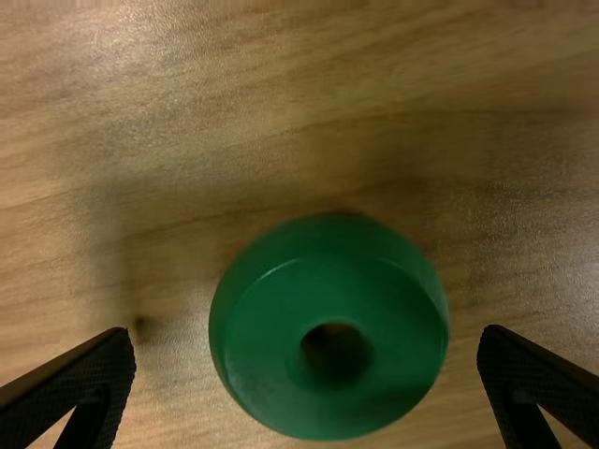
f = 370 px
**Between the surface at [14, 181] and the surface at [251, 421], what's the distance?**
91 millimeters

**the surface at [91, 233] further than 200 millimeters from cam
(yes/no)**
No

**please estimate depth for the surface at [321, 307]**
78 millimeters

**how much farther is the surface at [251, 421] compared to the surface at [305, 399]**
25 millimeters

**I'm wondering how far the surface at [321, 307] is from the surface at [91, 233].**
60 millimeters

